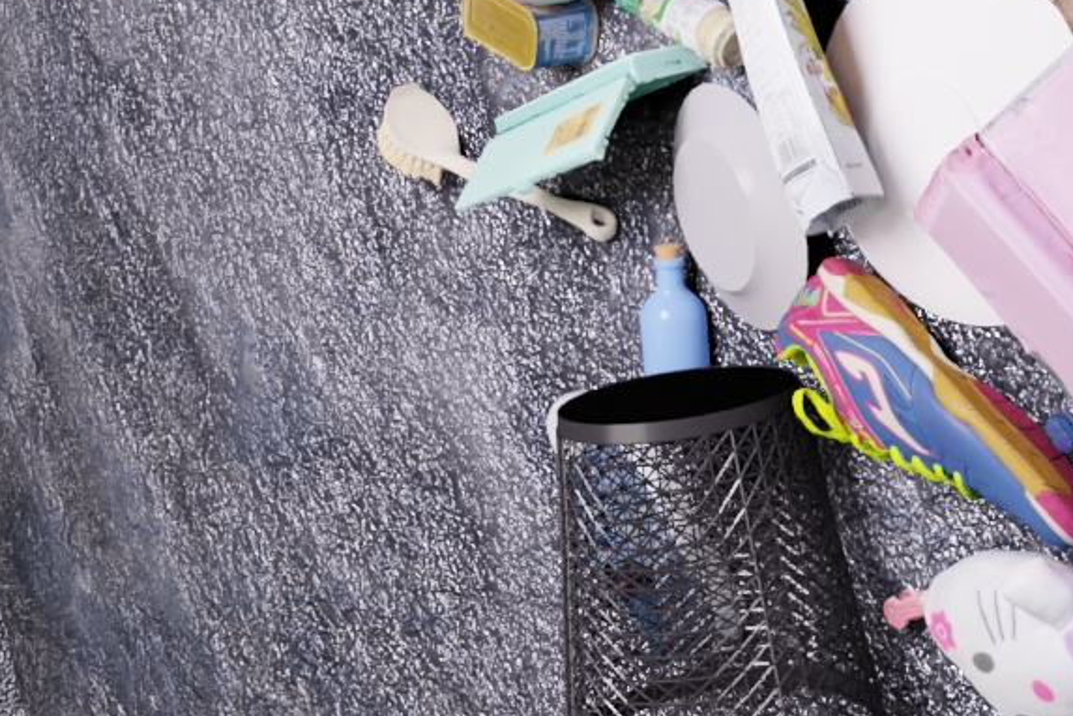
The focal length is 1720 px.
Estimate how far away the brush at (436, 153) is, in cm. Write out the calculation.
Edges: (389, 94), (612, 239)
Real size across the line of sight ≈ 21.3 cm
Size in pixels = √((612 - 389)² + (239 - 94)²) = 266 px
Distance from the camera = focal length · real size / size in pixels = 1720 · 21.3 / 266 = 137.7 cm
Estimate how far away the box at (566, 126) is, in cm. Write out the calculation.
Edges: (465, 183), (708, 65)
Real size across the line of sight ≈ 19.1 cm
Size in pixels = √((708 - 465)² + (183 - 65)²) = 270 px
Distance from the camera = focal length · real size / size in pixels = 1720 · 19.1 / 270 = 121.7 cm
